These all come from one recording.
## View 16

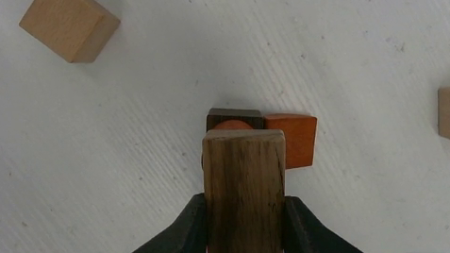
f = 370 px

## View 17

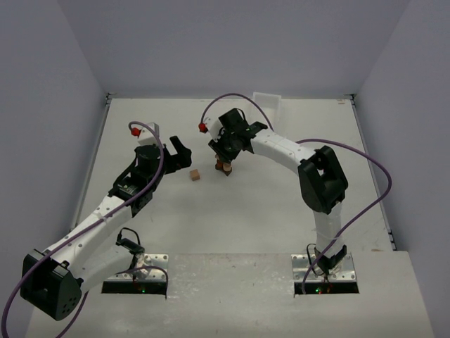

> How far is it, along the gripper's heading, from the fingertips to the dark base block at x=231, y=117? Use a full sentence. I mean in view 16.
Measured along the approach axis, the fingertips are short of the dark base block at x=231, y=117 by 2.1 in.
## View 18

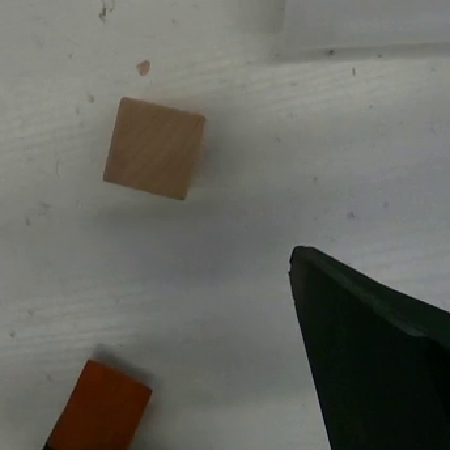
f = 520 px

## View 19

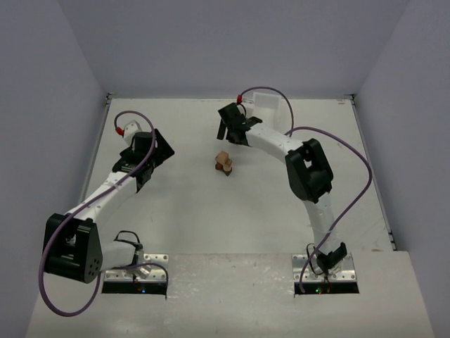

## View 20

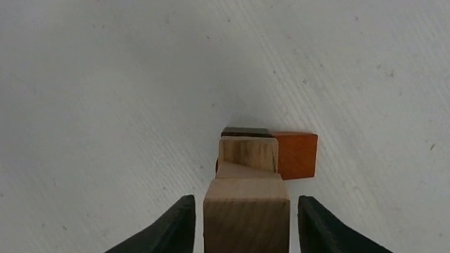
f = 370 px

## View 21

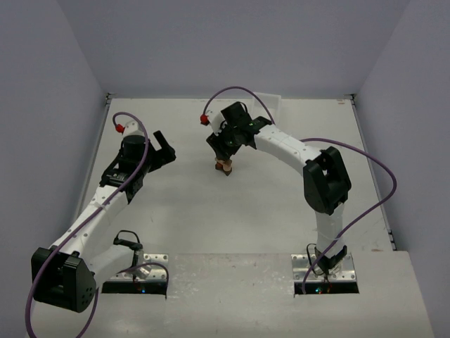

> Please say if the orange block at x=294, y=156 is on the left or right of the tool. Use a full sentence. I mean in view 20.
Measured against the claw, the orange block at x=294, y=156 lies right.
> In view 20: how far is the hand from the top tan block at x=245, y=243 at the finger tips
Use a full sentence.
The Euclidean distance from the gripper fingertips to the top tan block at x=245, y=243 is 1.0 in.
